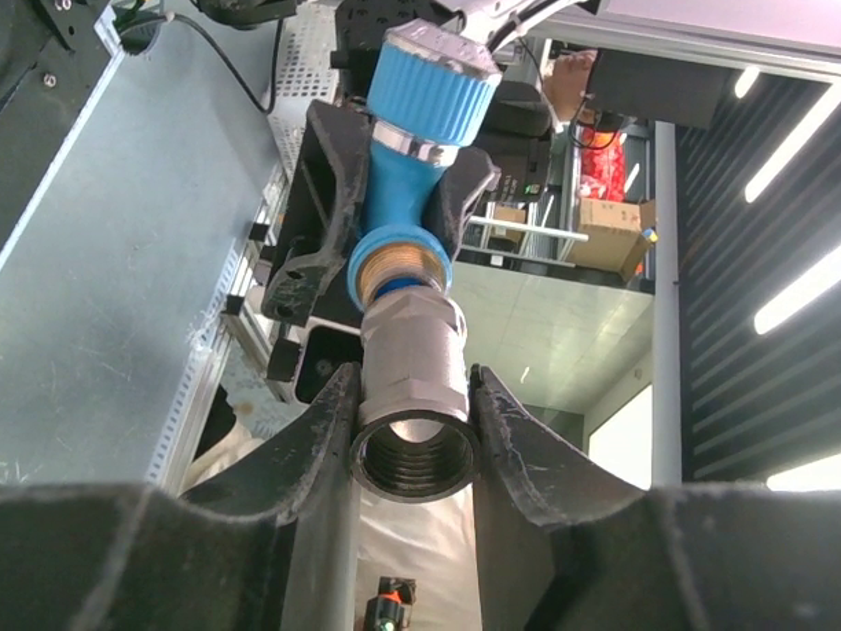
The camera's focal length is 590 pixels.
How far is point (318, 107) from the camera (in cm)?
21.4
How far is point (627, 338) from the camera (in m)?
4.652
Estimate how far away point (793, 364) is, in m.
3.031
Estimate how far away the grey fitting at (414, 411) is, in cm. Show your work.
True size ~ 4.9 cm
Endpoints: (414, 286), (414, 501)
Size in pixels = 501 - 286 = 215 px
Distance from the camera = focal length * true size / size in pixels = 590 * 4.9 / 215 = 13.4 cm
